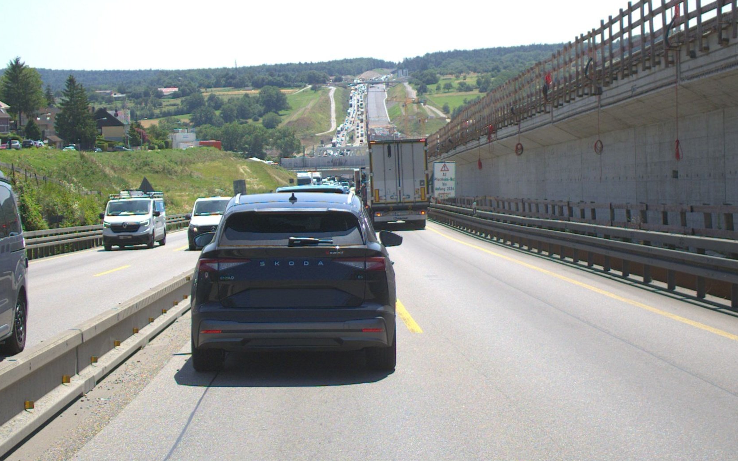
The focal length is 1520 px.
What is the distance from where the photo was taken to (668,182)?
42.0 meters

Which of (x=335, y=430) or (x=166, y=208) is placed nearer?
(x=335, y=430)

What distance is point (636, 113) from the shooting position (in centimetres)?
4268

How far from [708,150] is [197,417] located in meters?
28.4

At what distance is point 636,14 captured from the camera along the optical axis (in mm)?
39722

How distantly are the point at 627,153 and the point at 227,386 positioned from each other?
3634cm

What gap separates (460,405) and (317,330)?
1.56 metres

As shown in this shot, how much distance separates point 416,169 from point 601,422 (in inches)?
2225

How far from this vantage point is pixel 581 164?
57.6 metres

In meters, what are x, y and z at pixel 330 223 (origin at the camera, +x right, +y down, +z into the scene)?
(-0.32, -0.05, 12.73)

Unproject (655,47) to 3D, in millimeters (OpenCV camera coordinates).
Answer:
(6928, -4399, 36927)

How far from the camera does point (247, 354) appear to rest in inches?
500

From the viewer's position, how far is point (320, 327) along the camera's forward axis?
12.4 metres

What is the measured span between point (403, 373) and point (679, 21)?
2315 centimetres

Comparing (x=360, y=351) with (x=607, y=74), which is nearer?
(x=360, y=351)

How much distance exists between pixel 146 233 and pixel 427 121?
1527 centimetres

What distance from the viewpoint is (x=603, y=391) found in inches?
483

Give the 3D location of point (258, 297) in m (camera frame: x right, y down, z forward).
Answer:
(-0.91, 0.54, 12.52)

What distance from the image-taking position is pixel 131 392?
484 inches

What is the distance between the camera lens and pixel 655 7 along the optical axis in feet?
121

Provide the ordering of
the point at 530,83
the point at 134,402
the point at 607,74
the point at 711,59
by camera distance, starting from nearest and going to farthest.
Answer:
the point at 134,402 < the point at 711,59 < the point at 607,74 < the point at 530,83

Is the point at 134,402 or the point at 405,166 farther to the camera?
the point at 405,166

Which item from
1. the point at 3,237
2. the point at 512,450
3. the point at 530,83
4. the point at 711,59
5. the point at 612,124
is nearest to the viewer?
the point at 512,450
